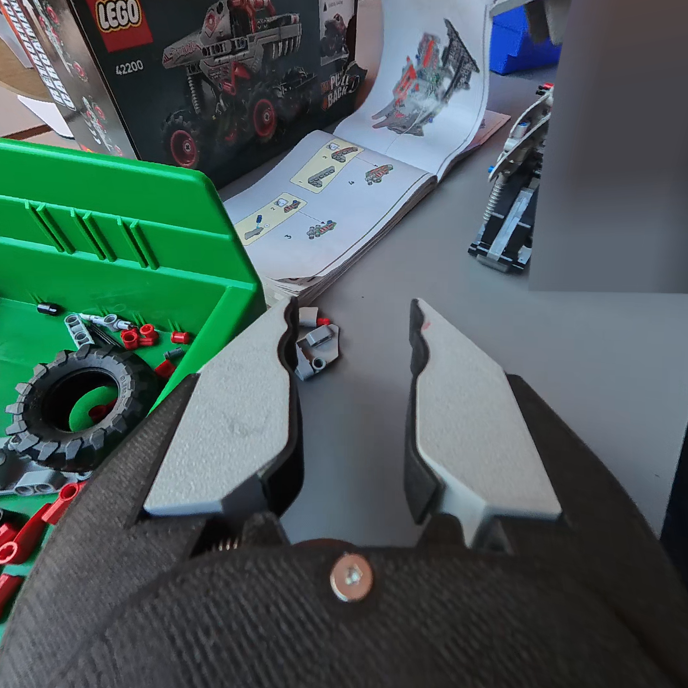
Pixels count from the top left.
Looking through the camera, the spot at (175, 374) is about 14.4 cm away.
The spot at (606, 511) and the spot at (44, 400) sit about 20.1 cm from each other.
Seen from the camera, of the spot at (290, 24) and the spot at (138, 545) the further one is the spot at (290, 24).
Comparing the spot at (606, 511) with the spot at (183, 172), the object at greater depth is the spot at (183, 172).
